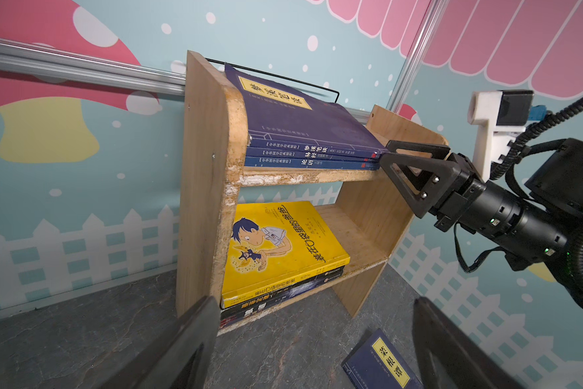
[request] Could you check whether the gripper is right or left of the yellow book @ [284, 247] in this image?
Options: right | left
[reply] right
[request] relative to the camera, is the yellow book @ [284, 247] farther or closer than the top navy book @ [293, 121]?
Options: farther | closer
[reply] farther
[request] On which side of the gripper's jaws does the top navy book @ [293, 121] appear in the photo, left or right?
Options: right | left
[reply] left
[request] To get the yellow book @ [284, 247] onto the top navy book @ [293, 121], is the required image direction down or up?
Options: down | up
[reply] up
